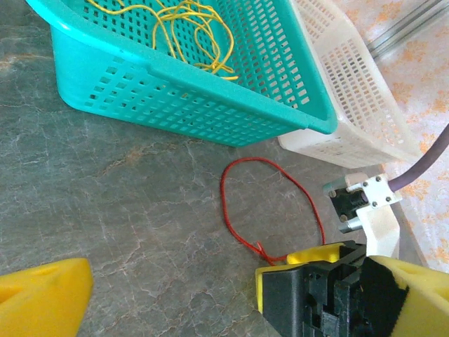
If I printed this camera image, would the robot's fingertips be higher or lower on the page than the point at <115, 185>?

Lower.

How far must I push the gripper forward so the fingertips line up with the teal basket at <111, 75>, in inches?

Approx. 4.2 inches.

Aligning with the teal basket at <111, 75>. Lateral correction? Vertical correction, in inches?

Left by 2.8 inches, then up by 2.0 inches.

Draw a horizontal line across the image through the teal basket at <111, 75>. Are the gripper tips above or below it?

Below.

